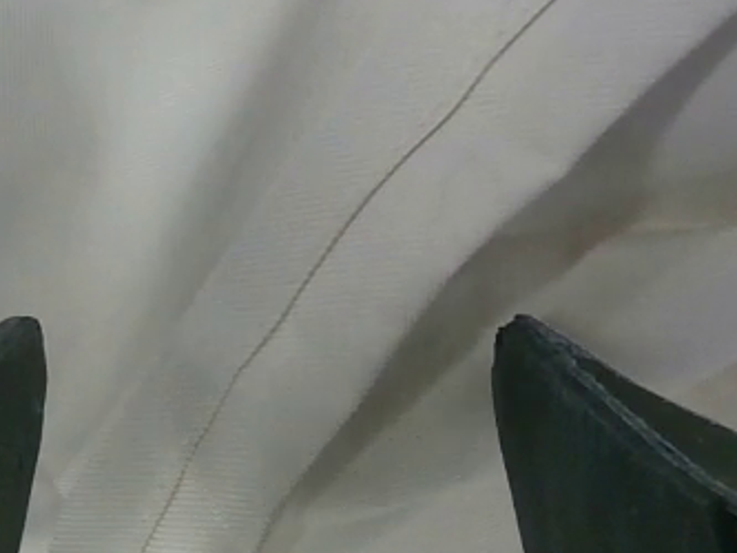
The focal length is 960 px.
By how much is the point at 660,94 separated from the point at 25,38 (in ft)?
0.443

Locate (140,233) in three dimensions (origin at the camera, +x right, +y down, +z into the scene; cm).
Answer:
(-4.8, -0.9, 19.6)

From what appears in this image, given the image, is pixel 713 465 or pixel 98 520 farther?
pixel 98 520

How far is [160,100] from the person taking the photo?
0.193 m

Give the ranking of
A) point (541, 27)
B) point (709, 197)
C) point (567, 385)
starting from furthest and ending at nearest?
point (709, 197) → point (541, 27) → point (567, 385)

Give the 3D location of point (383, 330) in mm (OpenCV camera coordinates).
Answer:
(2, 8, 153)

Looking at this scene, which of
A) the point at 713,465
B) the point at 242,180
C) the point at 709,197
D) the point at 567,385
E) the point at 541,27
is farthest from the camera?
the point at 242,180

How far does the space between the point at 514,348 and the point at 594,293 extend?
3.5 centimetres

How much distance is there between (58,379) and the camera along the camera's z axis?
0.205 meters

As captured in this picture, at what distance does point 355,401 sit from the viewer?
6.19 inches

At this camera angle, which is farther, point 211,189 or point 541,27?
point 211,189

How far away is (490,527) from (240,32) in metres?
0.106

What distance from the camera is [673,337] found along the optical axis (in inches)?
6.62

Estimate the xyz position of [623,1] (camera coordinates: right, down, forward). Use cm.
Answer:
(3.6, -3.9, 13.8)

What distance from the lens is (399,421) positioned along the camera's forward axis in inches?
7.37

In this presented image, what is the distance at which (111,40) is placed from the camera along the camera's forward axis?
0.197 metres

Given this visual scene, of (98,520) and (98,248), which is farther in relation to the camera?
(98,248)

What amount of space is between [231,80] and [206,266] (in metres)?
0.037

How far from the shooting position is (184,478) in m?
0.168

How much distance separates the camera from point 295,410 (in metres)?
0.159

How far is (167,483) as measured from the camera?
0.556 ft

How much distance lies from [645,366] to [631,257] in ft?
0.063
